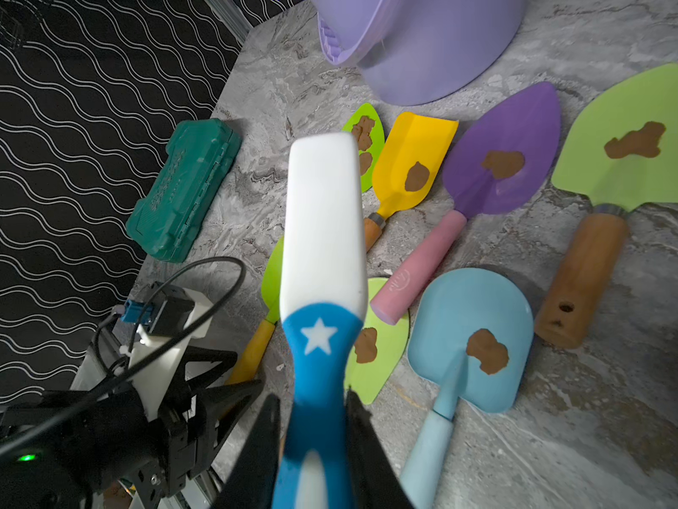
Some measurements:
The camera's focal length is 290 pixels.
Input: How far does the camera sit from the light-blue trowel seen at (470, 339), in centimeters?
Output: 21.9cm.
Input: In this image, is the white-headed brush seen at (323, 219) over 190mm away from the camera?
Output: no
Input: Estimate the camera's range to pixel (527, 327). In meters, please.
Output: 0.193m, roughly.
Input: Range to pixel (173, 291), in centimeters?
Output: 21.5cm, roughly.
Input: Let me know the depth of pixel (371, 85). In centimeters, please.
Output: Close to 32.1cm.
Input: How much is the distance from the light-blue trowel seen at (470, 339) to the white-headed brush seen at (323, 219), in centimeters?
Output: About 16.1cm.
